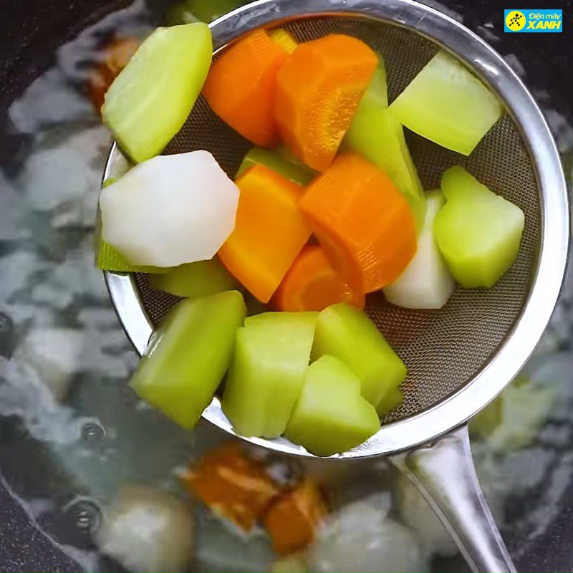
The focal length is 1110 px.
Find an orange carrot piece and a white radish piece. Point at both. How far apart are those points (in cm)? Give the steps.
Orange carrot piece: pixel (360, 222), depth: about 33.4 cm
White radish piece: pixel (170, 210), depth: about 32.1 cm
Offset in the image plane: about 5.6 cm
Depth offset = 33.4 - 32.1 = 1.3 cm
Distance = sqrt(offset in the image plane^2 + depth offset^2) = sqrt(5.6^2 + 1.3^2) = 5.7 cm
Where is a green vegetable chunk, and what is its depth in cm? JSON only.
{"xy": [385, 143], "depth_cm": 34.5}
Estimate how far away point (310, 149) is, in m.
0.339
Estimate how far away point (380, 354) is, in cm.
34.3
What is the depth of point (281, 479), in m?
0.421
